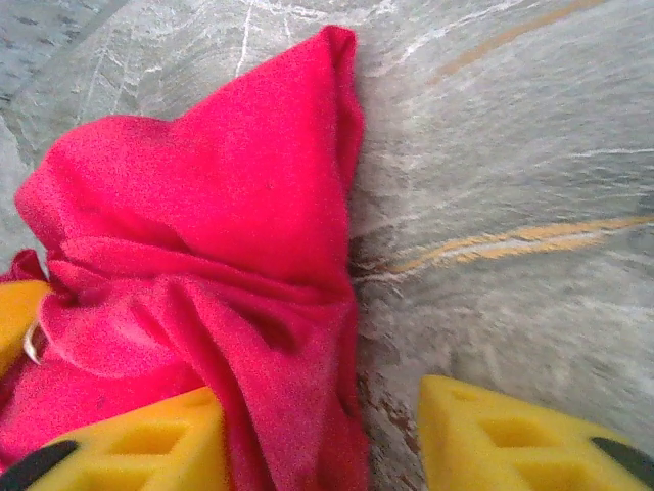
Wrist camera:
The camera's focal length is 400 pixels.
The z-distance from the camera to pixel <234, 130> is 11.1 cm.
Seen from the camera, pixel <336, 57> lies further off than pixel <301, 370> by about 2.2 cm.
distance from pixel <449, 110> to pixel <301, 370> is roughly 6.8 cm
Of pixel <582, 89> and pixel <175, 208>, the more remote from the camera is pixel <175, 208>.
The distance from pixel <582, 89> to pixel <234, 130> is 8.3 cm.
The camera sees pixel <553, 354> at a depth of 7.9 cm.
